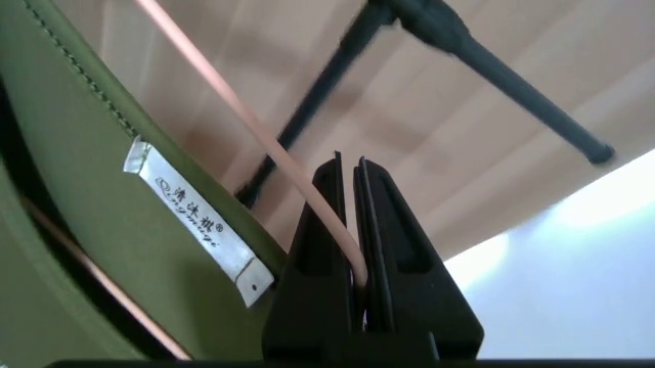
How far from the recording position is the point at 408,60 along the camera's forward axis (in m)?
0.62

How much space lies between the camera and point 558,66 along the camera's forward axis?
0.65m

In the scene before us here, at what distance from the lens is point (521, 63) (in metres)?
0.64

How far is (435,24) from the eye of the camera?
25.2 centimetres

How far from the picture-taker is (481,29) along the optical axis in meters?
0.57

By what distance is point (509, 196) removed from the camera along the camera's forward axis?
0.81 metres

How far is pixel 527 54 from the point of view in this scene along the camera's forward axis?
623 millimetres

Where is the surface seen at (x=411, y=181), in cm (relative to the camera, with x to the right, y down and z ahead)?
(22.3, -0.7, 86.3)

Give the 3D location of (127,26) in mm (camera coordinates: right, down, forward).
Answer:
(-327, -261, 543)

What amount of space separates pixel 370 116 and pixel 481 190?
352 millimetres

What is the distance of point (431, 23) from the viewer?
251 mm

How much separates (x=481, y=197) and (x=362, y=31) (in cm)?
70.8

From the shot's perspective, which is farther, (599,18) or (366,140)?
(366,140)

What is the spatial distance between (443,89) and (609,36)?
11.70 inches

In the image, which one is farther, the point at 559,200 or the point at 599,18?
the point at 559,200

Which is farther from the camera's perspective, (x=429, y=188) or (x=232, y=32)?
(x=429, y=188)

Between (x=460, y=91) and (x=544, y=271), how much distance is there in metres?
0.46

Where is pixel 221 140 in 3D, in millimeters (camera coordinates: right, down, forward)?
(-245, -102, 785)

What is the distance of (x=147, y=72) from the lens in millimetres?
622

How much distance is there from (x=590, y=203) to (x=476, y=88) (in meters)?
0.36

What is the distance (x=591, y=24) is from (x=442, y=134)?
1.049 ft
